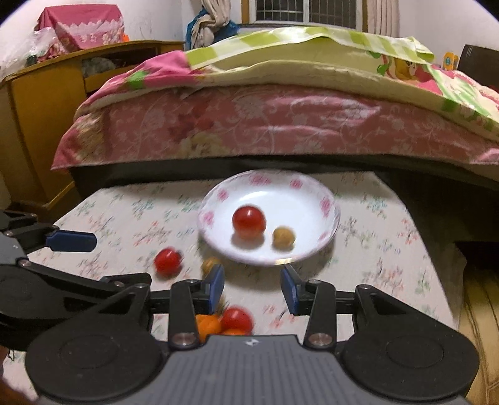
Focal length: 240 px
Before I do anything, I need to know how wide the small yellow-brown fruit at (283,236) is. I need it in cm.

2.7 centimetres

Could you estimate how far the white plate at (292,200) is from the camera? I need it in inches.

13.6 inches

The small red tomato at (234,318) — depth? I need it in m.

0.200 metres

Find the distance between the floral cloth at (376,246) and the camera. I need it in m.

0.276 metres

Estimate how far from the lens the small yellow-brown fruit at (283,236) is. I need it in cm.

27.3 centimetres

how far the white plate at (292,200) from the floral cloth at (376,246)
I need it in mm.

141 millimetres

